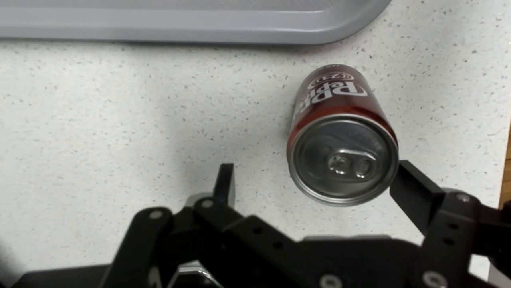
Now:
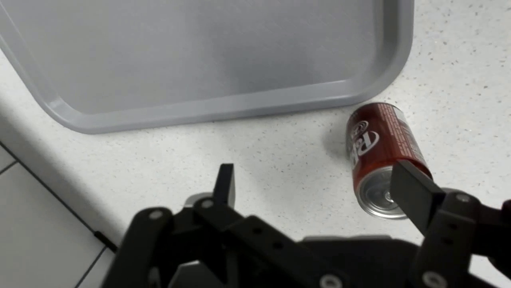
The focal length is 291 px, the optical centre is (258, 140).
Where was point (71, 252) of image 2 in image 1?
out of view
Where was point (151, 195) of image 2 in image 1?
[15, 157]
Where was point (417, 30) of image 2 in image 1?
out of view
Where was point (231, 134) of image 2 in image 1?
[147, 73]
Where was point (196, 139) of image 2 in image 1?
[94, 75]
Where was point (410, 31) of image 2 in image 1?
out of view
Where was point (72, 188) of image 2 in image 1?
out of view
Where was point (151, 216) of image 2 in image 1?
on the gripper
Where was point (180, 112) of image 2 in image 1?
[69, 19]
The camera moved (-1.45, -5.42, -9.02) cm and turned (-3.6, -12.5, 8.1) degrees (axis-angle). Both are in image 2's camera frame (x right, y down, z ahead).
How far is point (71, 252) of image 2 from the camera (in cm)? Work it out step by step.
In image 1: out of view, so can't triangulate
Depth by eye ≈ 47.9 cm
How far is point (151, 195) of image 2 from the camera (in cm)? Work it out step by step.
In image 1: (15, 157)
Lens distortion: small
Corrected for the turn = (15, 157) rotated by (3.6, 12.5, -8.1) degrees = (111, 163)
Disparity in x = 111 - 151 = -40 px
Pixels from centre = 111 - 258 = -147 px
Depth = (focal length * move right - pixels from centre * move ahead) / disparity = (291 * (-1.45) - (-147) * (-9.02)) / (-40) = (-421.95 - 1325.94) / (-40) = -1747.89 / (-40) = 43.7 cm
